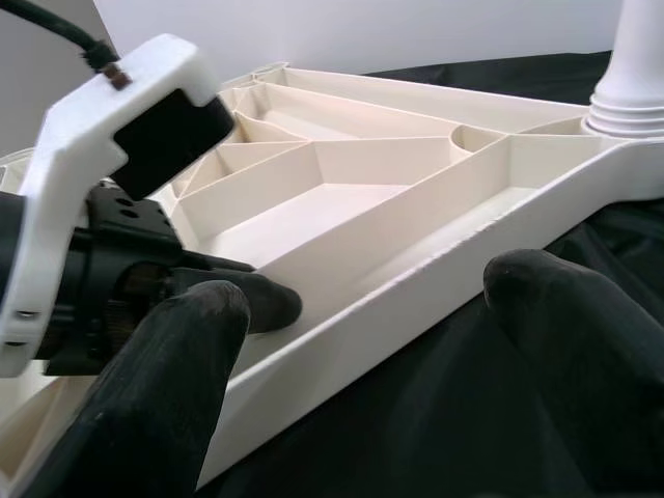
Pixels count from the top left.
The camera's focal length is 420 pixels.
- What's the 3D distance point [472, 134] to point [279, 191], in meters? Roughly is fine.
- It's about 0.13 meters.
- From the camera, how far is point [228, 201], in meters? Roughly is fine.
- Looks like 0.28 meters.
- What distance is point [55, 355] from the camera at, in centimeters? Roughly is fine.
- Somewhere near 12 centimeters.
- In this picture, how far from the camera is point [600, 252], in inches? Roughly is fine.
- 8 inches.
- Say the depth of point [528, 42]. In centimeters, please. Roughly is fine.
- The depth is 44 centimeters.
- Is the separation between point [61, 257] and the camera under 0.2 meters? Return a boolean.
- true
